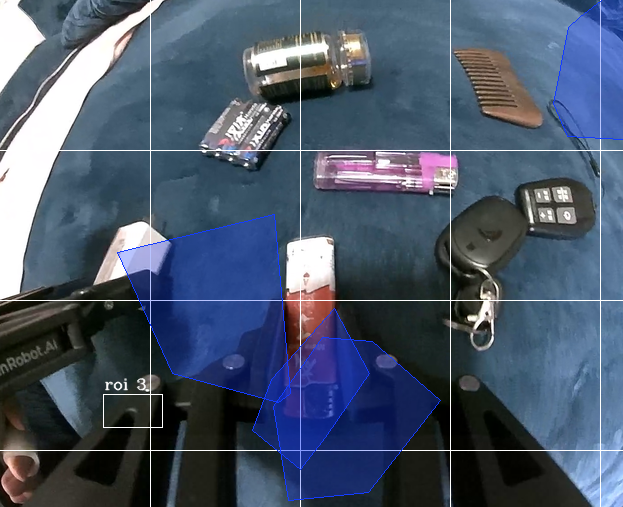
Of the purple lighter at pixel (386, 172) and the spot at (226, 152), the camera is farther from the spot at (226, 152).
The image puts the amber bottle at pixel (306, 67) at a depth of 148 millimetres.
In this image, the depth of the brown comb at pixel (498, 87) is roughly 137 millimetres.
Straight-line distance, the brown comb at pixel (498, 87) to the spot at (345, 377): 209 millimetres.
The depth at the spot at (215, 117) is 180 millimetres.
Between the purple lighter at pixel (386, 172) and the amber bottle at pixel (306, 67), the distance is 90 millimetres.
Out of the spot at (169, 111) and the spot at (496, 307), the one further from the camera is the spot at (169, 111).
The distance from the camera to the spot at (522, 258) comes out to 111 millimetres.
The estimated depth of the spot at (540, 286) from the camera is 105 millimetres.
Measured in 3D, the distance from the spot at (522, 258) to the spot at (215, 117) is 221 millimetres.
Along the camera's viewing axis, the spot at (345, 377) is 81 millimetres out.
